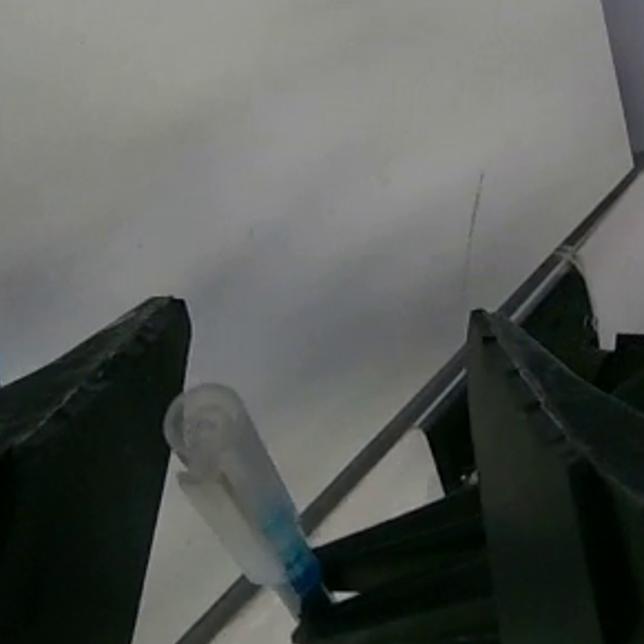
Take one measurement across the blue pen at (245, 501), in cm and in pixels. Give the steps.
Real size ≈ 1.4 cm
Edge pixels: (208, 521), (281, 484)
Size in the image = sqrt((281 - 208)^2 + (521 - 484)^2) = 82 px
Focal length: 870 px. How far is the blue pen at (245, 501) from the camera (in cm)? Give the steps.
Distance from the camera = focal length * real size / size in the image = 870 * 1.4 / 82 = 14.9 cm
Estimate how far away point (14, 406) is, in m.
0.10
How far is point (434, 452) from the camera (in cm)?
49.1
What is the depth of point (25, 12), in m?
0.31
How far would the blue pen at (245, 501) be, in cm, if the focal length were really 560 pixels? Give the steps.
Distance from the camera = focal length * real size / size in the image = 560 * 1.4 / 82 = 9.6 cm
